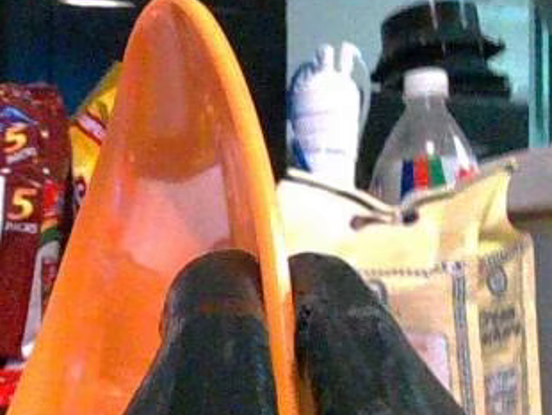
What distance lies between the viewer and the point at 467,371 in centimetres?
34.7

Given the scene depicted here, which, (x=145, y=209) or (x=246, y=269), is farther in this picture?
(x=145, y=209)

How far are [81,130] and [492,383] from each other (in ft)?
0.915

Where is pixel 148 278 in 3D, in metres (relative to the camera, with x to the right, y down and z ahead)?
(-0.031, 0.017, 0.175)

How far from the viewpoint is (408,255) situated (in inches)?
14.80

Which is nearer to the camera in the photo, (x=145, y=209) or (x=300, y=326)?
(x=300, y=326)

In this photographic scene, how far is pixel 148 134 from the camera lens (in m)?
0.169

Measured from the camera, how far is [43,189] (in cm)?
41.3

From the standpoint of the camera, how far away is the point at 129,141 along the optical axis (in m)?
0.177

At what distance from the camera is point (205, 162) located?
0.484ft

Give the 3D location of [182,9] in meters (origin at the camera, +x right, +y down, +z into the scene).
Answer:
(-0.018, -0.037, 0.134)

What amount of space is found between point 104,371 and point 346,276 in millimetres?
120

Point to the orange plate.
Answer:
[161, 268]

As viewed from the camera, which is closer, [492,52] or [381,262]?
[381,262]

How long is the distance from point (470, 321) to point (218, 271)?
0.286 m

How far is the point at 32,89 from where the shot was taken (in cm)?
44.2

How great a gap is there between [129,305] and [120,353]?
14mm

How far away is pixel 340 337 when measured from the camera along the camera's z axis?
7.3cm
